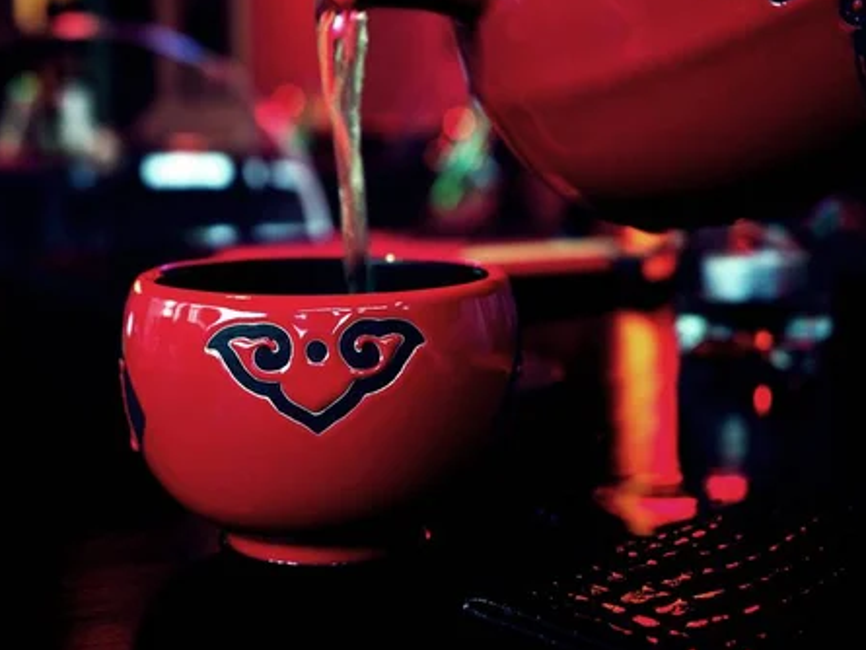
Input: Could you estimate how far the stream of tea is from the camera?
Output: Looks like 13.8 inches.
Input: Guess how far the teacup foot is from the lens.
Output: Somewhere near 12.7 inches.
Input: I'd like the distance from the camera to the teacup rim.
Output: Its depth is about 12.4 inches.
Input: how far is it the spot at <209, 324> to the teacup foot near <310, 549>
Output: 1.8 inches
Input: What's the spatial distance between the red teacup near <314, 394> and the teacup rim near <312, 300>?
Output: Around 0.7 inches.
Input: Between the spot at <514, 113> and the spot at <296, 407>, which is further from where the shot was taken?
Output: I'd go with the spot at <514, 113>.
